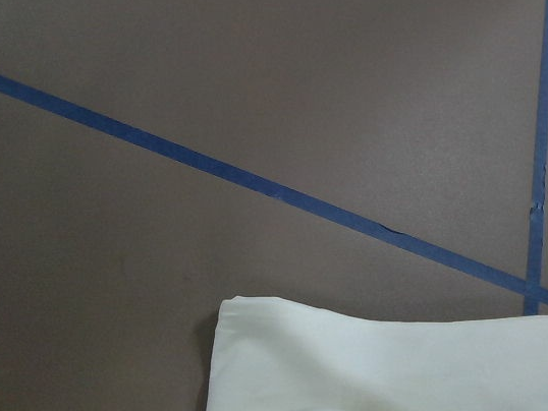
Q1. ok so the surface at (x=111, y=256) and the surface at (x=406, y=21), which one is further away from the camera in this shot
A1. The surface at (x=406, y=21) is more distant.

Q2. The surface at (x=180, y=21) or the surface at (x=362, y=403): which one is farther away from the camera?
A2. I think the surface at (x=180, y=21).

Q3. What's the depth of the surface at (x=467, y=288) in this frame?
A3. I'd say 27.7cm.

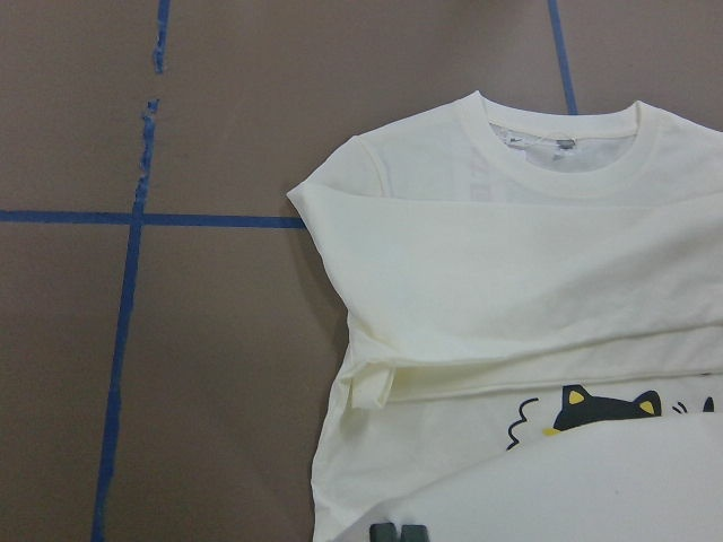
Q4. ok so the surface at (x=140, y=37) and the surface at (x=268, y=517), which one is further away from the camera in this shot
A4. The surface at (x=140, y=37) is more distant.

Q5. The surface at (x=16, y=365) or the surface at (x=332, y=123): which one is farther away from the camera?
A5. I think the surface at (x=332, y=123).

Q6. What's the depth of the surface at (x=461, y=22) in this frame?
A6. I'd say 53.8cm.

